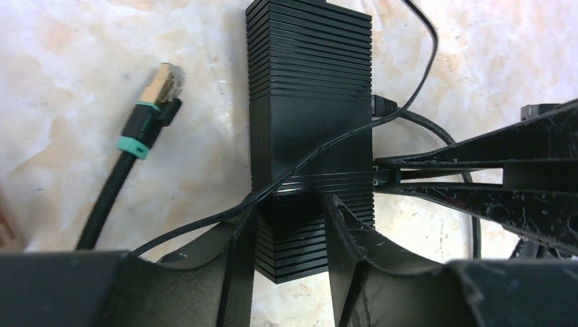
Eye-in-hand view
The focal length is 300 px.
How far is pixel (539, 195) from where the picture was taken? 11.9 cm.
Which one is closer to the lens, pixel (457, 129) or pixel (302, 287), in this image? Pixel (302, 287).
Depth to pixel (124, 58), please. 13.0 cm.
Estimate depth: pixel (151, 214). 13.6 cm.
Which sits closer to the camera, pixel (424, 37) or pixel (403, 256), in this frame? Pixel (403, 256).
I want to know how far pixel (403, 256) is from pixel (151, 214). 11.3 cm.
